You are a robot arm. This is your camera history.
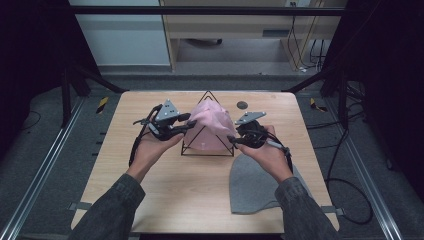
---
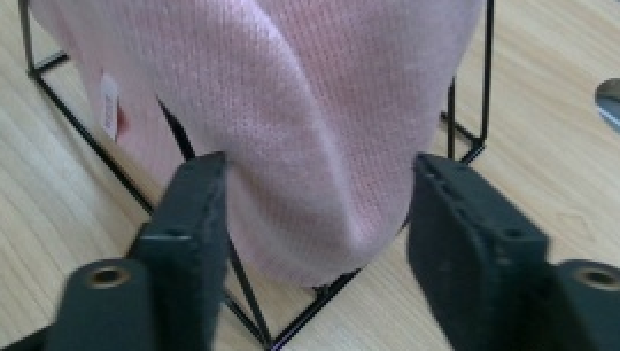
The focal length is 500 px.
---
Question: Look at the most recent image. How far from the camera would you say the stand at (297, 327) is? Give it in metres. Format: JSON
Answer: {"value_m": 0.216}

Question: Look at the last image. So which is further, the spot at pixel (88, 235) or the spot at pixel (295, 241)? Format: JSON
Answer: {"value": "spot at pixel (88, 235)"}

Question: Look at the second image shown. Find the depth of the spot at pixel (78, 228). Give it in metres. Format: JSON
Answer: {"value_m": 0.221}

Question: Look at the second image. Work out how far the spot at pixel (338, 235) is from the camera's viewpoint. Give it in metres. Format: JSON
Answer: {"value_m": 0.153}

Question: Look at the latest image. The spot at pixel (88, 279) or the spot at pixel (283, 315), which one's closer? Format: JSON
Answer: {"value": "spot at pixel (88, 279)"}

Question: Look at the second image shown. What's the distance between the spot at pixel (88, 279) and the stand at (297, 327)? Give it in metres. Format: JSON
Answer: {"value_m": 0.161}

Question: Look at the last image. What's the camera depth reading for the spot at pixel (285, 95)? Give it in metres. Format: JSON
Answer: {"value_m": 0.120}

